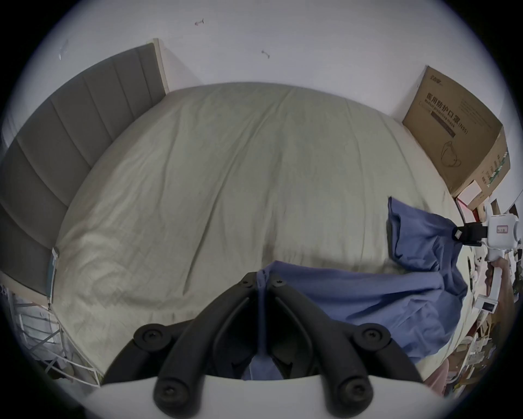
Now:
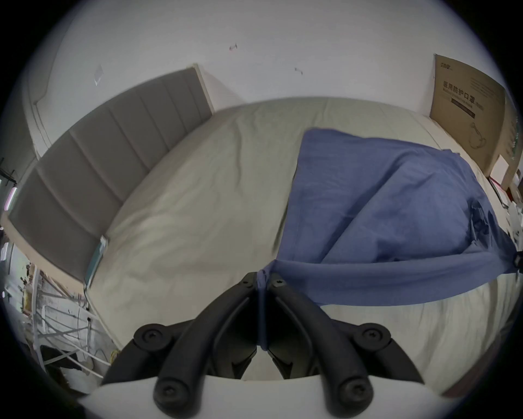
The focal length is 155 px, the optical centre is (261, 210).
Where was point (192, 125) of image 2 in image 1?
[140, 109]
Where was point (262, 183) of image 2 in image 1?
[183, 202]
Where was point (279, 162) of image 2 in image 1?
[208, 173]
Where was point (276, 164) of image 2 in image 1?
[204, 176]
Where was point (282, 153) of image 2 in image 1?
[214, 160]
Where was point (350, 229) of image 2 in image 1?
hidden
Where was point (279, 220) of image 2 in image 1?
[193, 254]
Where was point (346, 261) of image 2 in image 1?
hidden
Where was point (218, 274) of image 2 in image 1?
[142, 305]
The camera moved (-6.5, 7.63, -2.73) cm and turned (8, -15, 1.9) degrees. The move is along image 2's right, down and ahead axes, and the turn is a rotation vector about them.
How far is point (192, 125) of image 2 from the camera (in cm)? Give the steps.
In image 1: (140, 109)
Lens distortion: too large to triangulate
Depth by eye ≈ 69.5 cm
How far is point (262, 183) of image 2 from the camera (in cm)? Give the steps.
In image 1: (183, 202)
Lens distortion: too large to triangulate
Depth by eye ≈ 29.1 cm
